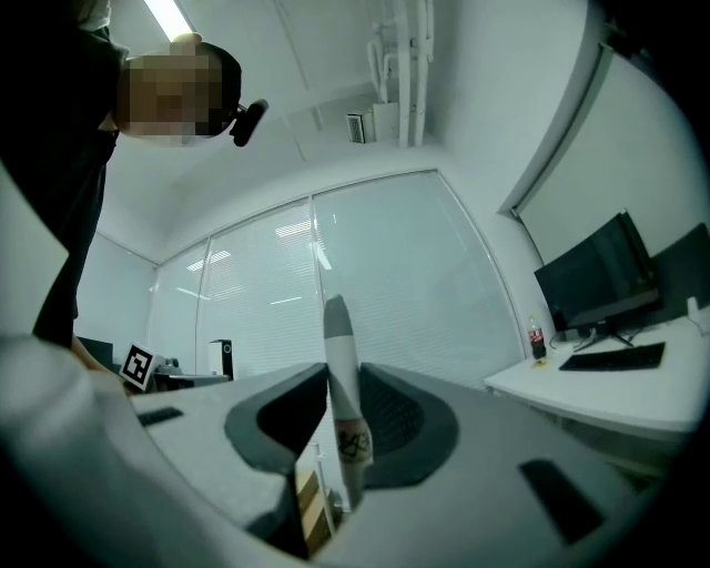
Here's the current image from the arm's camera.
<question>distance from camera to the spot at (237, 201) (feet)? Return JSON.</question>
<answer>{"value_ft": 4.9}</answer>
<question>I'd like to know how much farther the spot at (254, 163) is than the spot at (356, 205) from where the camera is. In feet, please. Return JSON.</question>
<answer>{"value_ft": 1.7}</answer>
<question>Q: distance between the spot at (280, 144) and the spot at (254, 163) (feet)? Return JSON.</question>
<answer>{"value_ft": 1.4}</answer>
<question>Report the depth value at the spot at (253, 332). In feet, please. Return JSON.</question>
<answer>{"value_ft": 3.3}</answer>
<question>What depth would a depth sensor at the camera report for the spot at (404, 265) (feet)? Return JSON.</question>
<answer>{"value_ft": 3.3}</answer>
